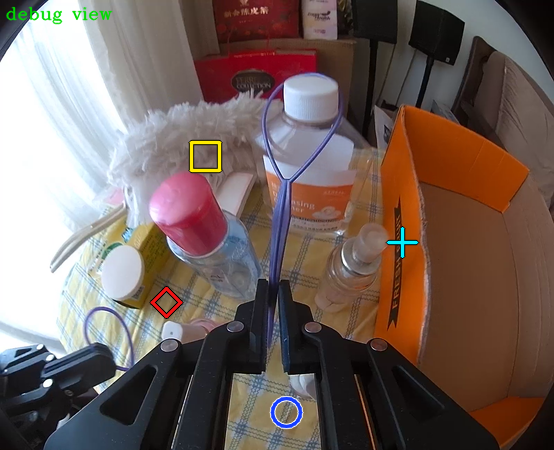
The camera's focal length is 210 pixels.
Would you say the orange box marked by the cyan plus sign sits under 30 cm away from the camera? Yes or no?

Yes

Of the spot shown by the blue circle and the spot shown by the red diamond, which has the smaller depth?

The spot shown by the blue circle

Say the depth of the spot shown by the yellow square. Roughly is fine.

Approximately 16 cm

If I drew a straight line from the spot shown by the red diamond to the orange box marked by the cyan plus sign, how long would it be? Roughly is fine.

Approximately 20 cm

